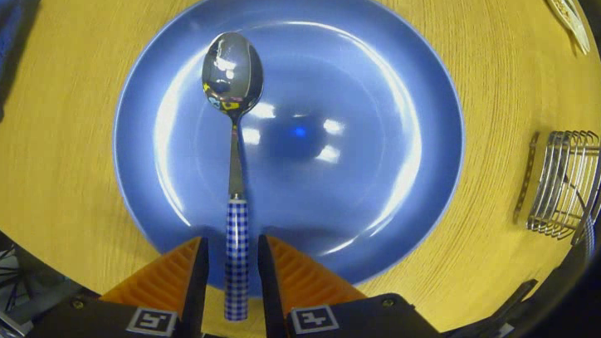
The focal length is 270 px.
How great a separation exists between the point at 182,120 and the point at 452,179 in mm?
173

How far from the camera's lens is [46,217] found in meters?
0.16

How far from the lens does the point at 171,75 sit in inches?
5.50

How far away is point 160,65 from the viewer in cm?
13.1

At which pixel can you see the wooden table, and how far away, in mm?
(72, 115), 152 mm

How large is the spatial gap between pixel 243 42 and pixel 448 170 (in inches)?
6.08

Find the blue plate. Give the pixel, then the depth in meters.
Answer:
(363, 74), 0.160 meters

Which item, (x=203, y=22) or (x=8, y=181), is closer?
(x=203, y=22)

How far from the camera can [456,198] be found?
184 mm

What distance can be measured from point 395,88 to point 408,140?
0.127ft

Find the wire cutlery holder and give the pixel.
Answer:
(566,181)

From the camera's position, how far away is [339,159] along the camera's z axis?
0.549 feet

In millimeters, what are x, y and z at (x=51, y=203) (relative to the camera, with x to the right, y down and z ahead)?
(-206, 45, 160)

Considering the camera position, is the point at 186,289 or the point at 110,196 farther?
the point at 110,196

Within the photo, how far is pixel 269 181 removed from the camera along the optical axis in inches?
6.50

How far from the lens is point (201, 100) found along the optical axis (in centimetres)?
15.2

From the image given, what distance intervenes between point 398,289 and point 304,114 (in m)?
0.17

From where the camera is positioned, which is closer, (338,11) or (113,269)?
(338,11)

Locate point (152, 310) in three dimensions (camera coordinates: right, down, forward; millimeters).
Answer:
(-43, 55, 68)

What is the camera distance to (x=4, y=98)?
139 millimetres
